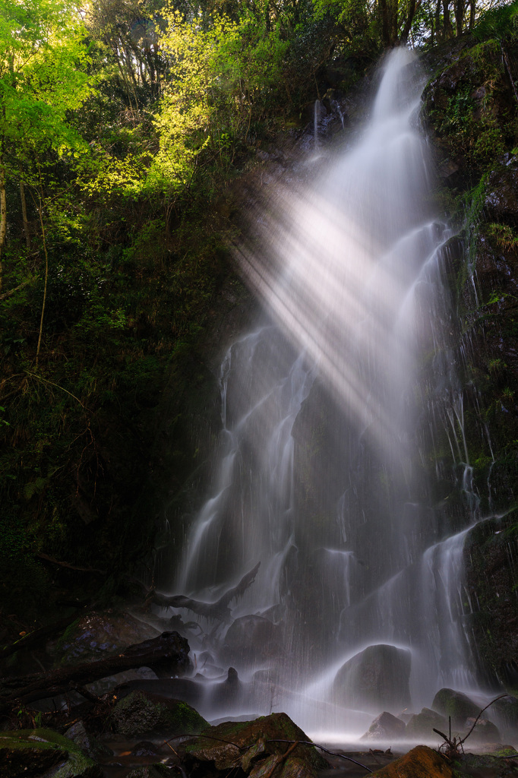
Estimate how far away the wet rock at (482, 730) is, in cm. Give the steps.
Endpoints: (463, 730), (499, 732)
True span ≈ 36.7 cm
Span in pixels = √((499 − 463)² + (732 − 730)²) = 36 px
Focal length ≈ 440 px
Depth = focal length × true span ÷ span in pixels = 440 × 36.7 ÷ 36 = 448.6 cm
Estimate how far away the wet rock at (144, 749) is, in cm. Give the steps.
Endpoints: (132, 751), (158, 749)
True span ≈ 24.3 cm
Span in pixels = √((158 − 132)² + (751 − 749)²) = 26 px
Depth = focal length × true span ÷ span in pixels = 440 × 24.3 ÷ 26 = 411.2 cm
